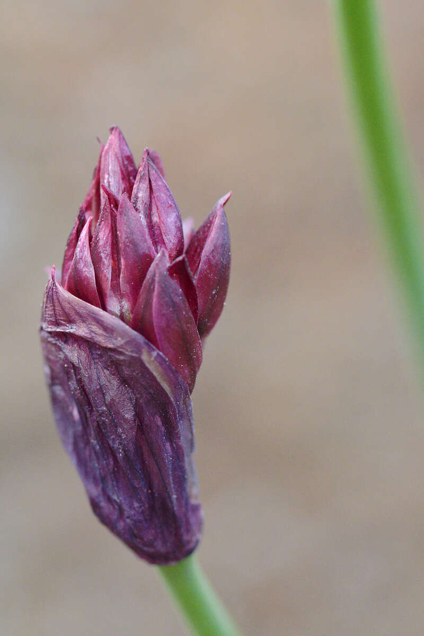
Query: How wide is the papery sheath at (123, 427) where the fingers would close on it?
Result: The width across the papery sheath at (123, 427) works out to 0.007 metres.
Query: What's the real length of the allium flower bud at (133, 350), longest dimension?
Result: Along its longest axis, the allium flower bud at (133, 350) measures 0.021 metres.
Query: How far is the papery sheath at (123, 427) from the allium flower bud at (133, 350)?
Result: A string stretched from the papery sheath at (123, 427) to the allium flower bud at (133, 350) would measure 0.005 metres.
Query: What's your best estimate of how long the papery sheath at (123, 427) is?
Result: At full length, the papery sheath at (123, 427) measures close to 0.016 metres.
